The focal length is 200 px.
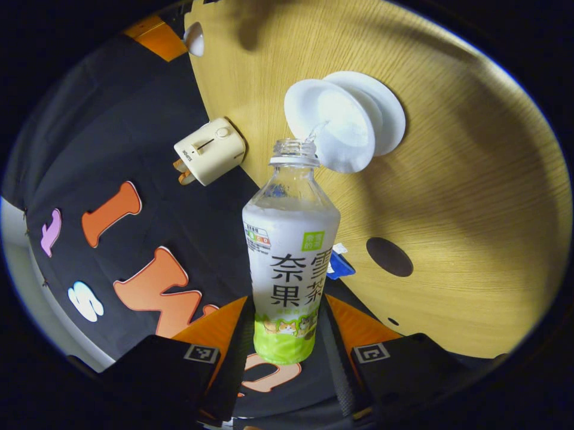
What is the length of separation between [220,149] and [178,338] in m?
0.453

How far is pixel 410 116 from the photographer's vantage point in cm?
11.9

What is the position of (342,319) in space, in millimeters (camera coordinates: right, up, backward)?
(36, -76, -103)

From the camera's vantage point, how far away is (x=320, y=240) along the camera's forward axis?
9.7 centimetres

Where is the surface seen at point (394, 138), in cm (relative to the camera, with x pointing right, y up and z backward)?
(8.6, 7.0, -12.5)

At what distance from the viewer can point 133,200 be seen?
54.9 cm

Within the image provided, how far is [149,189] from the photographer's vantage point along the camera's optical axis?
1.904 feet

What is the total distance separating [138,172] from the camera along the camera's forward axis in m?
0.588

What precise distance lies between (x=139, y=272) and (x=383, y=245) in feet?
2.358

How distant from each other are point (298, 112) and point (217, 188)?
0.568m

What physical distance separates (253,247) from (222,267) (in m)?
0.527

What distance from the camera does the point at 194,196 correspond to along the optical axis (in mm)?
615

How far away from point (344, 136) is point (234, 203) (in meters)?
0.554

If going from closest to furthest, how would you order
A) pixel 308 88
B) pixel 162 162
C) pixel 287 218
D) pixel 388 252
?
pixel 287 218
pixel 308 88
pixel 388 252
pixel 162 162

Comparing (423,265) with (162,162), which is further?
(162,162)

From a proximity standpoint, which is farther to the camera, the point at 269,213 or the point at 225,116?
the point at 225,116

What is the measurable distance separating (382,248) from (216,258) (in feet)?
1.593

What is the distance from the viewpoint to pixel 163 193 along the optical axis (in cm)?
59.1

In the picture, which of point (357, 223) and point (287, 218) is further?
point (357, 223)

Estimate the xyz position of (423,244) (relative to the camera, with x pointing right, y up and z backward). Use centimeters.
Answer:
(19.3, -4.6, -21.8)

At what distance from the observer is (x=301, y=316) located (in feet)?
0.367

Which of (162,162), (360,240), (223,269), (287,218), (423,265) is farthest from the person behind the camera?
(162,162)

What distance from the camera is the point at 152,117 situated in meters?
0.575
